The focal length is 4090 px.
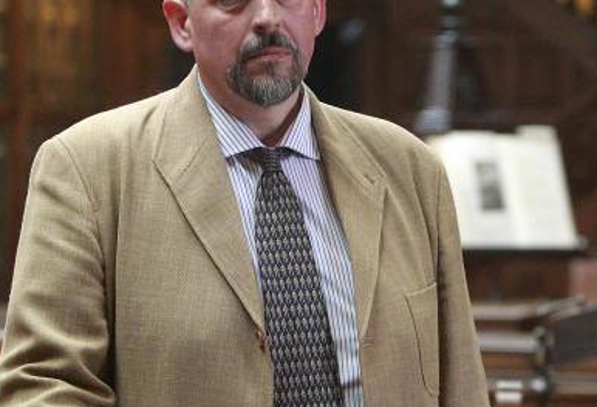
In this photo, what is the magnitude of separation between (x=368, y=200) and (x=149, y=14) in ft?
83.8

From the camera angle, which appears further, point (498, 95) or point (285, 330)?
point (498, 95)

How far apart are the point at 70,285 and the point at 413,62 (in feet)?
85.1

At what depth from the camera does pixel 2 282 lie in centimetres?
2634

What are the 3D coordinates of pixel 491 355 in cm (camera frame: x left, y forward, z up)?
(-67, 1412, -52)

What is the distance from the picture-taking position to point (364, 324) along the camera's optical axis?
490 centimetres

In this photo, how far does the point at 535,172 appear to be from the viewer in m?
14.3

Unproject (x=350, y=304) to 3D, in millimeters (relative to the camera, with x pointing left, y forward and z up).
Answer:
(-63, 4971, -122)

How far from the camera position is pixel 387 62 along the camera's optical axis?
105ft

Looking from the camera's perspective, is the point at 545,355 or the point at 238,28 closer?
the point at 238,28

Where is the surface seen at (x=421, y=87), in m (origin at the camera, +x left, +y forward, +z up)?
(-0.92, 30.54, 0.87)

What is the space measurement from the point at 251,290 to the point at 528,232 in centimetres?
911

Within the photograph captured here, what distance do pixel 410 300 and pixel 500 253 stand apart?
8.83 metres

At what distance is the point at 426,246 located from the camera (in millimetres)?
5200

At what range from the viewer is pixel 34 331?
4.70m

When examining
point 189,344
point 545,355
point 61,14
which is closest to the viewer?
point 189,344

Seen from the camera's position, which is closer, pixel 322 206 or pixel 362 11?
pixel 322 206

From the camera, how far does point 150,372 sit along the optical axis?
4789 millimetres

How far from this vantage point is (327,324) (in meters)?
4.92

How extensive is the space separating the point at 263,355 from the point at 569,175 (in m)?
24.2

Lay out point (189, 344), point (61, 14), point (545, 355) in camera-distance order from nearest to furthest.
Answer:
1. point (189, 344)
2. point (545, 355)
3. point (61, 14)

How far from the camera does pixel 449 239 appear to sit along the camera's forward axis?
529 cm

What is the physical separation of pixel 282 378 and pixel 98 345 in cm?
24
